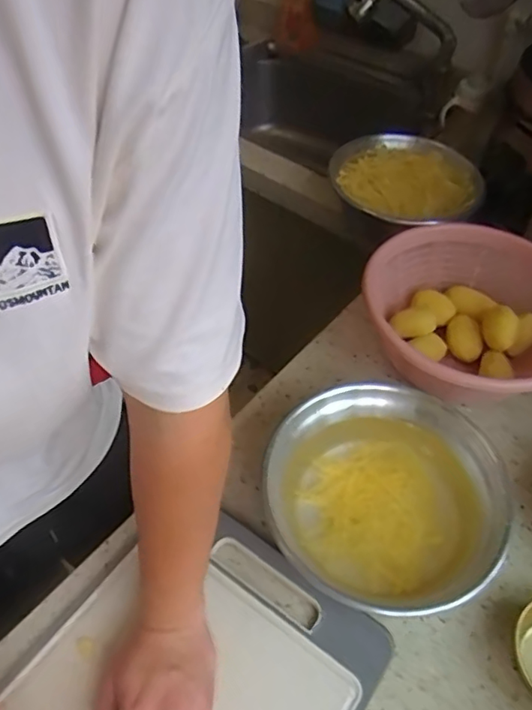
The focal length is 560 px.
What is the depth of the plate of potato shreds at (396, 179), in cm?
92.5
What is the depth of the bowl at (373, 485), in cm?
61.3
